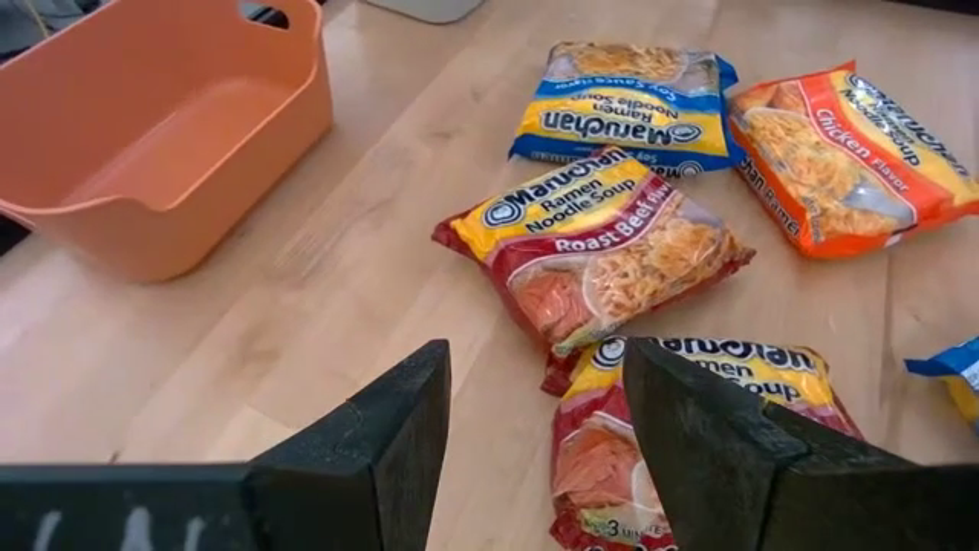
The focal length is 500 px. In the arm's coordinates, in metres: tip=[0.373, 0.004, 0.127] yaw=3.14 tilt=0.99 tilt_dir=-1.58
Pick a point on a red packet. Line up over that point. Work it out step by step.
Red packet: pixel (600, 459)
Where the gripper would land: (517, 504)
Offset right in the picture: about 0.027 m
Offset up in the picture: about 0.003 m
Picture right, in the arm's axes = (cos(yaw), sin(yaw)) = (cos(3.14), sin(3.14)) = (-1.000, 0.002)
Picture up, in the arm's axes = (-sin(yaw), cos(yaw)) = (-0.002, -1.000)
Move = offset right * picture right + offset up * picture up = 0.027 * (-1.000, 0.002) + 0.003 * (-0.002, -1.000) = (-0.027, -0.003) m
New position = tip + move = (0.373, 0.004) + (-0.027, -0.003) = (0.346, 0.001) m
Length of the move = sqrt((-0.027)^2 + (-0.003)^2) = 0.027 m
Lined up before the move (within 0.02 m)? 0.027 >= 0.02, so no
